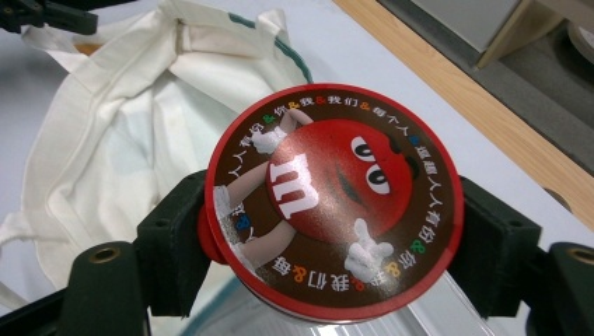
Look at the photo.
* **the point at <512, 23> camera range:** 1168 millimetres
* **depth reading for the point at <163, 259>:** 66 millimetres
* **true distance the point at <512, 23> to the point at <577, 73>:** 491 millimetres
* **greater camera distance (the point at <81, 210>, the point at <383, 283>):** The point at <81, 210>
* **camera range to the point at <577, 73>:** 1360 millimetres
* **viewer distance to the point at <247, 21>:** 281 millimetres
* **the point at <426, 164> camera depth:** 82 millimetres
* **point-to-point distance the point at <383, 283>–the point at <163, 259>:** 49 millimetres
